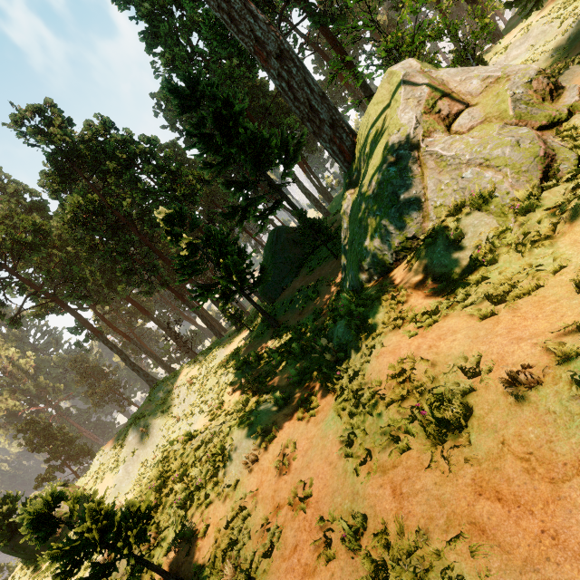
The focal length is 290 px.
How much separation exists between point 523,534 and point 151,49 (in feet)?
167

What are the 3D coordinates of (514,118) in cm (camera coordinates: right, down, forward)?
(530, -406, 686)

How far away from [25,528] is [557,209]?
36.3ft

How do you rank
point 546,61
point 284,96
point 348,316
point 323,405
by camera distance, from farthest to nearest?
point 546,61 > point 284,96 > point 348,316 > point 323,405

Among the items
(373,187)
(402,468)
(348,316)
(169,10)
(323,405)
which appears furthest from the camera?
(169,10)

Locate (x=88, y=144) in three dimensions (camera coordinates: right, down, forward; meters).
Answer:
(-18.81, -13.57, 27.05)

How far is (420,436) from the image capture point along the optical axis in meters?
4.24

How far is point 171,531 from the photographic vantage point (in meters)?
7.78

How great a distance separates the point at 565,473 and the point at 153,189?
3024 centimetres

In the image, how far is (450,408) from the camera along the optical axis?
12.6 ft

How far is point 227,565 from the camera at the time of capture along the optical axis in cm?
545

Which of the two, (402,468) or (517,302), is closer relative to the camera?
(402,468)

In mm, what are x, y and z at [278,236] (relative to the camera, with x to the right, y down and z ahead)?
(-842, -3942, 21562)

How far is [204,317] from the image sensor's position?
4012 centimetres

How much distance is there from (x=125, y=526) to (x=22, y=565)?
90.7 feet

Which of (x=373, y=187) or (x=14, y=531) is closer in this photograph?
(x=373, y=187)

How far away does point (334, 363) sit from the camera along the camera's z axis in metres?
8.35

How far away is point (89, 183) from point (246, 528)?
3435 centimetres

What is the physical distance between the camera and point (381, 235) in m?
8.77

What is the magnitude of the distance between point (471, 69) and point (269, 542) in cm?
1339

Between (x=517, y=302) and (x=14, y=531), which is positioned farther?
(x=14, y=531)

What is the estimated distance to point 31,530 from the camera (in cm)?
520

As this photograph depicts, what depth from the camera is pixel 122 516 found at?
656 centimetres
